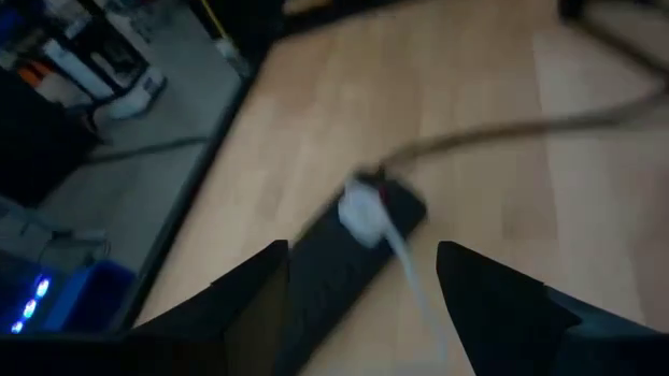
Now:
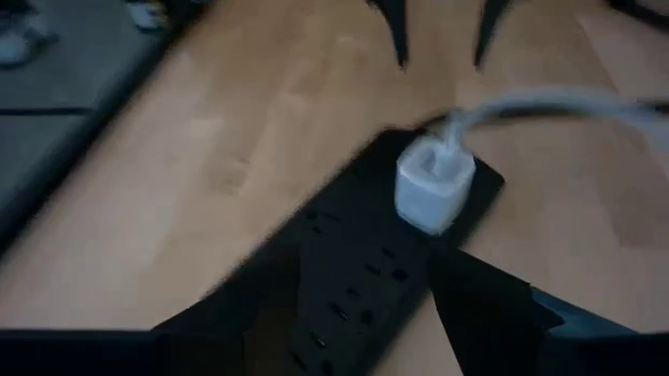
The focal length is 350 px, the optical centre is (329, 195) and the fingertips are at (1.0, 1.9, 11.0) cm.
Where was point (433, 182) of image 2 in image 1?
[357, 217]
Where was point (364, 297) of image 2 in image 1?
[332, 287]
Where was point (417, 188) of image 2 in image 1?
[350, 221]
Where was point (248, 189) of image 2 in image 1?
[281, 216]
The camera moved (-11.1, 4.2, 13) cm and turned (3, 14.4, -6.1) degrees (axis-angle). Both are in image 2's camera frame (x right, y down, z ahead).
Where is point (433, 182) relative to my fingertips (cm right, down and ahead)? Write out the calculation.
Same point in image 1: (357, 217)
Lens distortion: small
Without the rotation = (357, 217) rotated by (-3, -14.4, 6.1) degrees = (265, 234)
Parallax in x = 265 - 433 = -168 px
Pixels from centre = 265 - 329 = -64 px
Depth = (focal length * move right - pixels from centre * move ahead) / parallax = (350 * (-11.1) - (-64) * 13) / (-168) = (-3885 - (-832)) / (-168) = -3053 / (-168) = 18.2 cm
Right of the camera = (x - centre x) * depth / focal length = (433 - 329) * 18.2 / 350 = 5.4 cm
Down from the camera = (y - centre y) * depth / focal length = (182 - 195) * 18.2 / 350 = -0.7 cm
From the fingertips = (right, down, depth) - fingertips = (5.4, -0.7, 18.2) - (1.0, 1.9, 11.0) = (4.4, -2.6, 7.2) cm
Would the fingertips close on that exact spot? no
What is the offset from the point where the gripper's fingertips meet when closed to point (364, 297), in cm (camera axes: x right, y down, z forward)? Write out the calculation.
Same point in image 1: (332, 287)
Lens distortion: small
Without the rotation = (332, 287) rotated by (-3, -14.4, 6.1) degrees = (230, 305)
Parallax in x = 230 - 364 = -134 px
Pixels from centre = 230 - 329 = -99 px
Depth = (focal length * move right - pixels from centre * move ahead) / parallax = (350 * (-11.1) - (-99) * 13) / (-134) = (-3885 - (-1287)) / (-134) = -2598 / (-134) = 19.4 cm
Right of the camera = (x - centre x) * depth / focal length = (364 - 329) * 19.4 / 350 = 1.9 cm
Down from the camera = (y - centre y) * depth / focal length = (297 - 195) * 19.4 / 350 = 5.7 cm
From the fingertips = (right, down, depth) - fingertips = (1.9, 5.7, 19.4) - (1.0, 1.9, 11.0) = (0.9, 3.8, 8.4) cm
Would the fingertips close on that exact spot? no
